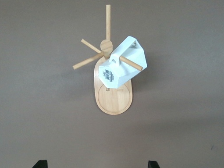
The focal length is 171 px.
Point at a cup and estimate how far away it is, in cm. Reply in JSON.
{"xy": [121, 70], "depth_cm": 37.3}
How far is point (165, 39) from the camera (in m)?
0.608
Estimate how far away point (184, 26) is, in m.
0.600
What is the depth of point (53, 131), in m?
0.664
